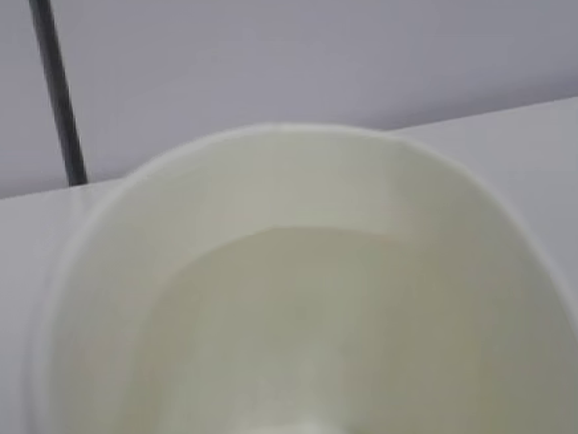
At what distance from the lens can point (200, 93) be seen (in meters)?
0.306

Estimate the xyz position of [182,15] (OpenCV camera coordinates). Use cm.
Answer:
(-4.6, -8.6, 28.3)

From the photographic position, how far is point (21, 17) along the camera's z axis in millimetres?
263

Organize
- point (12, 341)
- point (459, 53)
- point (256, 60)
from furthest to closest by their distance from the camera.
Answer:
point (459, 53), point (256, 60), point (12, 341)

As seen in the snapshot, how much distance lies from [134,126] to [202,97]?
1.34 inches

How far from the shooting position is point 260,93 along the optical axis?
0.317 metres

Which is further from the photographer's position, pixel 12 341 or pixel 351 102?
pixel 351 102

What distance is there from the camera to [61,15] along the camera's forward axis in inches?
10.48

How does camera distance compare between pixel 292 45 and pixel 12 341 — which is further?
pixel 292 45

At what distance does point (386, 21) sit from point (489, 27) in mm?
62

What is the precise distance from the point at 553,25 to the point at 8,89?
0.278m

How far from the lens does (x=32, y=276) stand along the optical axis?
0.803ft

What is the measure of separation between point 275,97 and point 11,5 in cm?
12.1

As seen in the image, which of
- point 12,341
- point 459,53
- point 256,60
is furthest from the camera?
point 459,53

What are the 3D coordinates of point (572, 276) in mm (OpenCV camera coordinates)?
(105, 22, 242)

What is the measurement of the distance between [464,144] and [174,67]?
149 millimetres

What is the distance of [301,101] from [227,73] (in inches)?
1.67

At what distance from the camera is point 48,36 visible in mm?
270

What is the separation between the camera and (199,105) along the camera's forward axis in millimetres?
309

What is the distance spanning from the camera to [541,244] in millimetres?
259

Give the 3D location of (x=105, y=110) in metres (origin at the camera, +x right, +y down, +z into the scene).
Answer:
(-0.082, -0.047, 0.293)

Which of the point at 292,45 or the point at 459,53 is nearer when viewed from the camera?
the point at 292,45

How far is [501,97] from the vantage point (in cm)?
37.4
